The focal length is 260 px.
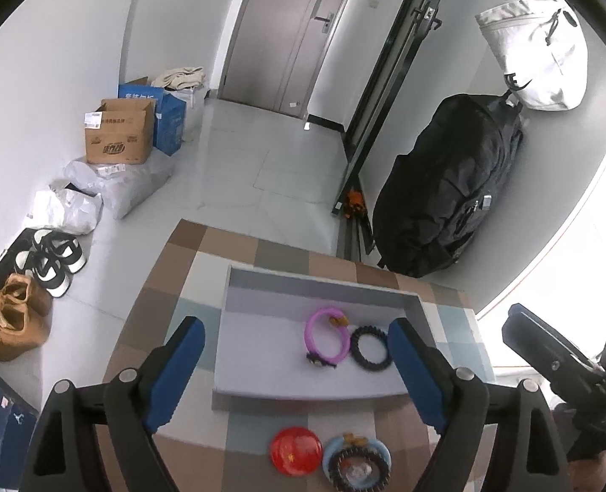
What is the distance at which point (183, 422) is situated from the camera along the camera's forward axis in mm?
141

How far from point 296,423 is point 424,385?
5.63 inches

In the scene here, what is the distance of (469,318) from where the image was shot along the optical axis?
12.78 inches

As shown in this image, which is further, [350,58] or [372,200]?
[350,58]

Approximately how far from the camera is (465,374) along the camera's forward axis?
0.218ft

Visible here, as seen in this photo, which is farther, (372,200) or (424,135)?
(372,200)

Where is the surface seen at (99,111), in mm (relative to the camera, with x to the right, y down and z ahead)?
(-695, -475, 605)

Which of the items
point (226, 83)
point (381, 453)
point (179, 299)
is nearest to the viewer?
point (381, 453)

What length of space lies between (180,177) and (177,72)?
1.865ft

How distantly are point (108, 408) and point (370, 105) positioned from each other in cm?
213.0

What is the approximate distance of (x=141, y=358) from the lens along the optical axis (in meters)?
0.163

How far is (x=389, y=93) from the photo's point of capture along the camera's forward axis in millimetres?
779

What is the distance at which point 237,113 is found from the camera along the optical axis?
1854mm

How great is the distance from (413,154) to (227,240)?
18.41 inches

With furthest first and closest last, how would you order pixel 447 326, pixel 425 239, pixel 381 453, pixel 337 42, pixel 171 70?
pixel 337 42
pixel 171 70
pixel 425 239
pixel 447 326
pixel 381 453

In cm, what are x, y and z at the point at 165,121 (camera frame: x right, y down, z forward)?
(-59.8, -55.3, 93.5)

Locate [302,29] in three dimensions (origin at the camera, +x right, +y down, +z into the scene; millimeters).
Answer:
(17, -1822, 1632)

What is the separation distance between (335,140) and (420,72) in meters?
1.223

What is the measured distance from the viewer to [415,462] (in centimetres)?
15.9

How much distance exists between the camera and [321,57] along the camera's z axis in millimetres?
1803

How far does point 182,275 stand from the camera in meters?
0.234

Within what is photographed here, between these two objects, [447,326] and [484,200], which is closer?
[447,326]

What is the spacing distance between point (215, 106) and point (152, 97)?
118.7 centimetres
